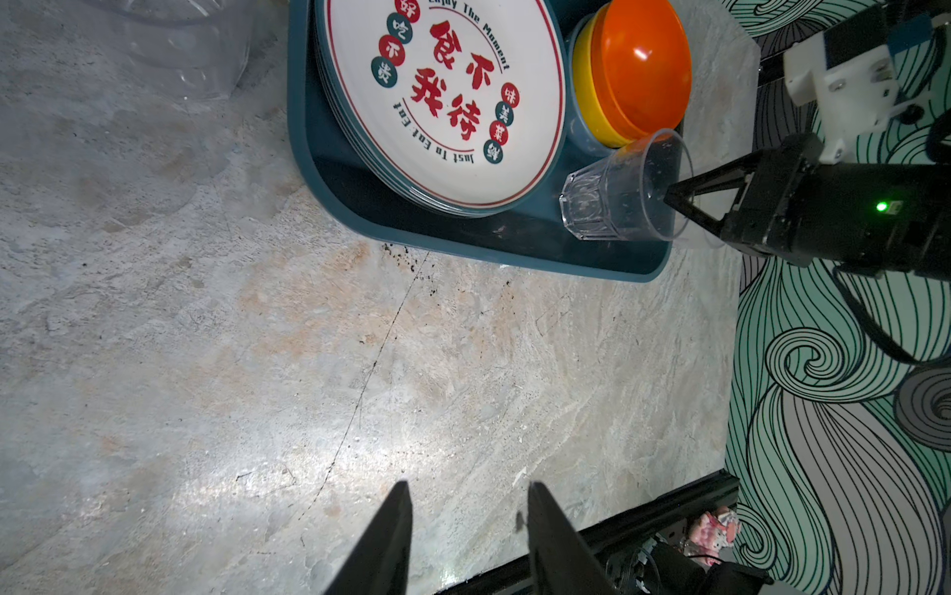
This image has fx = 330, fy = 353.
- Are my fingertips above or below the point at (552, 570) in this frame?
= above
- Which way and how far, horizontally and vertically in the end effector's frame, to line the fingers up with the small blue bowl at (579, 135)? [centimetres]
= 10.8 to the right, 8.2 up
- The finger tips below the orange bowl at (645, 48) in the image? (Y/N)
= Y
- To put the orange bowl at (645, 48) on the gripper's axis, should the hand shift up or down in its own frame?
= up
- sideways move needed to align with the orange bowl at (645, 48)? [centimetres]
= 16.6 to the right
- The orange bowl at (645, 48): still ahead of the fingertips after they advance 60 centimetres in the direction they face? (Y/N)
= N
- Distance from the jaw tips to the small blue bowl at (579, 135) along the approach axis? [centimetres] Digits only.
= 28.2
